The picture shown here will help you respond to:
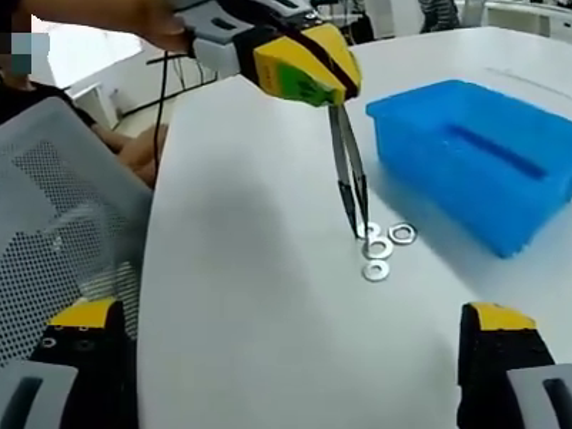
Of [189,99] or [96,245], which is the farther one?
[189,99]

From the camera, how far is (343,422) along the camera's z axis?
10.8 centimetres

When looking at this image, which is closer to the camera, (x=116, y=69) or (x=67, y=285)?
(x=67, y=285)

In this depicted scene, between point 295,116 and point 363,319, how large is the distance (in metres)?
0.310

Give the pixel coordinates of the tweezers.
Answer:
(348, 174)

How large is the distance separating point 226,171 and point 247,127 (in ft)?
0.376

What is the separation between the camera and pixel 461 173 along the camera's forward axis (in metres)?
0.158

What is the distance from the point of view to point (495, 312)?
0.087m

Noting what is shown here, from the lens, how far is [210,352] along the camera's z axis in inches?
5.94

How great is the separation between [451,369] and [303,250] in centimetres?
12.0

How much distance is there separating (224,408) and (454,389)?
4.18 inches

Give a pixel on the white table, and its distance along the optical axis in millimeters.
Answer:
(250,378), 135 millimeters

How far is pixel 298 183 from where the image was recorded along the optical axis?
262 millimetres

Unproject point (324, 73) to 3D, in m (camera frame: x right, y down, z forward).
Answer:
(0.017, -0.062, 0.122)

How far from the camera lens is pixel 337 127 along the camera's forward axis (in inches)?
5.77

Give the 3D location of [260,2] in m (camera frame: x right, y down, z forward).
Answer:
(-0.018, -0.135, 0.158)

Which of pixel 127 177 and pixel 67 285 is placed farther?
pixel 127 177

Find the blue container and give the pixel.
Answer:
[478,166]

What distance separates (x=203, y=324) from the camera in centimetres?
16.7

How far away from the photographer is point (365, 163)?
26.4cm
